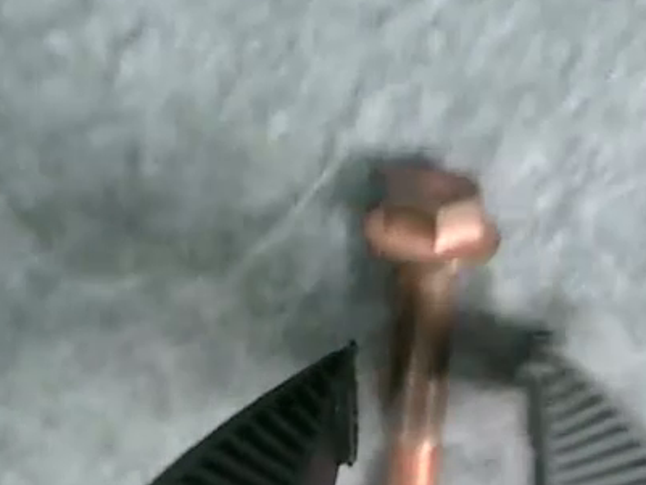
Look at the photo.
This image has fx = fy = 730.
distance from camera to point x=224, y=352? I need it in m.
0.129

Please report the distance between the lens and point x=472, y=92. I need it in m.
0.105

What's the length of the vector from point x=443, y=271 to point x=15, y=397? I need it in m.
0.082

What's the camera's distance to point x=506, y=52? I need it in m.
0.102

